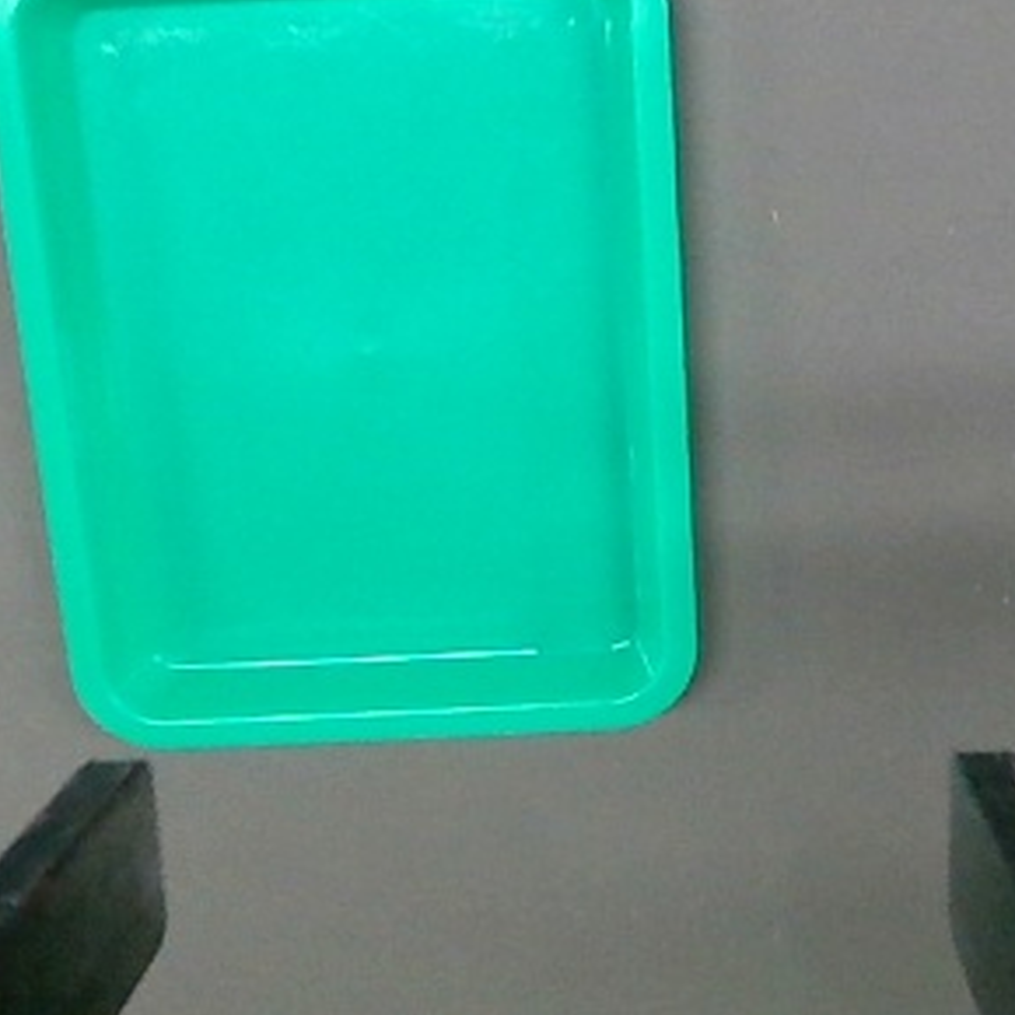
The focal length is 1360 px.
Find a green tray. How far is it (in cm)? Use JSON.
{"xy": [341, 211], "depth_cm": 55.6}
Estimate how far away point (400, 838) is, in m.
0.615
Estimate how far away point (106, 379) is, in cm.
56.4
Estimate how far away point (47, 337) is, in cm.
53.7
